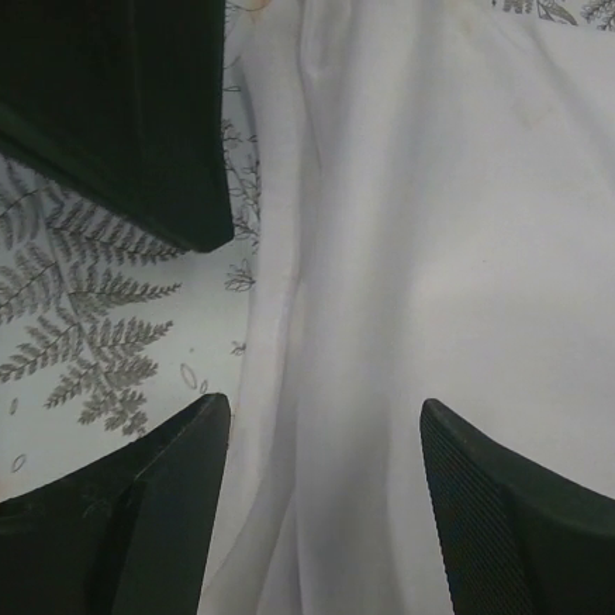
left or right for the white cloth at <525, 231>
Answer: right
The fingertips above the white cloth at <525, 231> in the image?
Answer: no
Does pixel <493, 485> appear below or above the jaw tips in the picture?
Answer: below
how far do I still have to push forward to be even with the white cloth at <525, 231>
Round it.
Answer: roughly 7 cm
